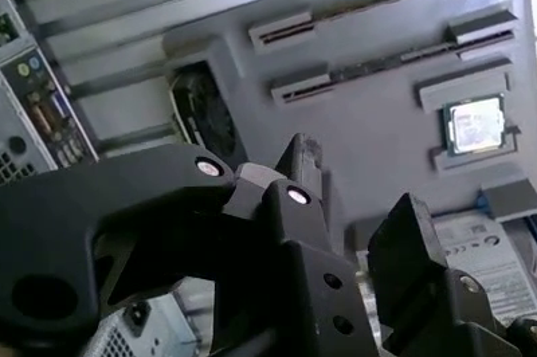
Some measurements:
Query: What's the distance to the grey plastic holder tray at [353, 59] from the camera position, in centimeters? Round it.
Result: 32
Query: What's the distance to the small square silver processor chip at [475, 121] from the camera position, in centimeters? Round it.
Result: 33
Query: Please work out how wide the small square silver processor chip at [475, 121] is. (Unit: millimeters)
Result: 34
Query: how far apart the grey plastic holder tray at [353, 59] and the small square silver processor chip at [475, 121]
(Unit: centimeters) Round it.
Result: 9
